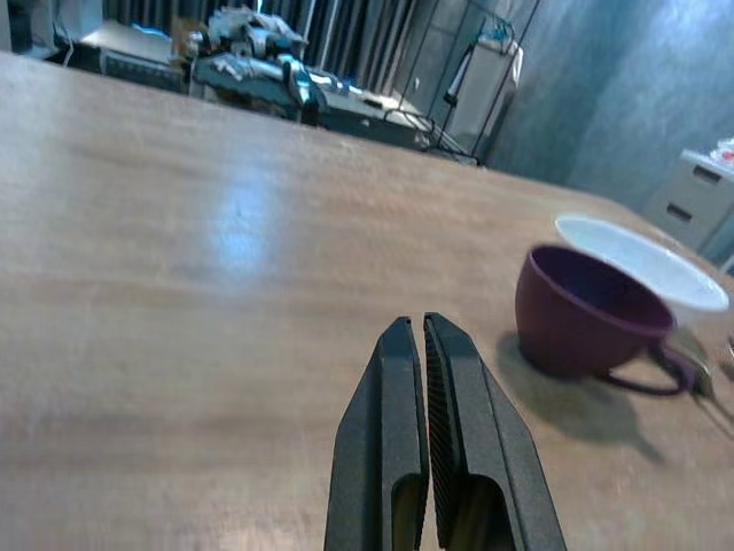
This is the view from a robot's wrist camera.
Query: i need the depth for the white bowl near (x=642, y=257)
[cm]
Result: 48.3 cm
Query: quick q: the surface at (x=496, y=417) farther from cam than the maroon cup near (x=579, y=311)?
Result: No
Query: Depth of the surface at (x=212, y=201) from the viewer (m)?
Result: 0.366 m
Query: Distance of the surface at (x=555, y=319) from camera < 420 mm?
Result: Yes
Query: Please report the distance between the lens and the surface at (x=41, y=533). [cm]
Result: 14.3 cm
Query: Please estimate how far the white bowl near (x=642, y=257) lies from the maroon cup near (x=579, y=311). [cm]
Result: 28.4 cm
